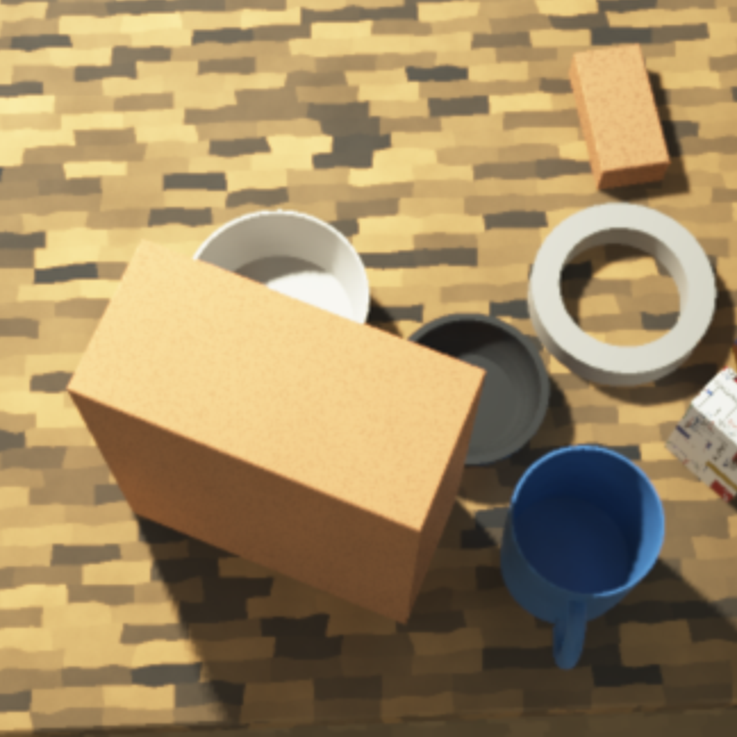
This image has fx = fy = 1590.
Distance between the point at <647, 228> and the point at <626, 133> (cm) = 6.3
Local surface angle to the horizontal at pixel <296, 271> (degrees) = 1
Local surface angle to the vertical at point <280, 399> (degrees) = 90
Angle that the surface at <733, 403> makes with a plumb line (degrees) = 90
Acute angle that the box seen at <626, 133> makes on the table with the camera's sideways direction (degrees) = 81
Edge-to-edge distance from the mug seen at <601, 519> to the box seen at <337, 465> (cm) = 3.0
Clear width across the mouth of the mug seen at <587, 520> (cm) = 7.6
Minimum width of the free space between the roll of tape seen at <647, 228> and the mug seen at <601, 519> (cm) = 7.1
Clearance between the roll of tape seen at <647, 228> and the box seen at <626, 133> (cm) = 2.1
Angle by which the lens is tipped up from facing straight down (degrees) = 19
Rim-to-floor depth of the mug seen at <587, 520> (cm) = 8.9
